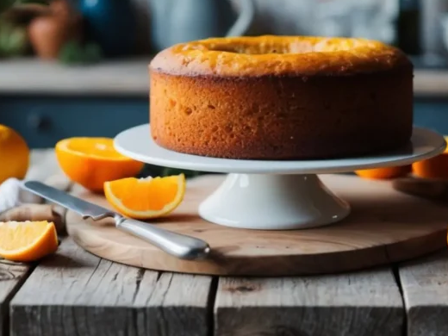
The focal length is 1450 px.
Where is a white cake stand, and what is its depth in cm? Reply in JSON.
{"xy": [273, 180], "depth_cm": 127.7}
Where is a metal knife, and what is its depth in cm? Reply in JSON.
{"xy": [125, 223], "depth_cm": 122.7}
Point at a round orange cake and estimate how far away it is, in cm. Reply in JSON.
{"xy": [281, 97], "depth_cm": 124.5}
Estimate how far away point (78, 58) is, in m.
2.478
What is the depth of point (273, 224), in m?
1.253
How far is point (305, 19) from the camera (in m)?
2.702
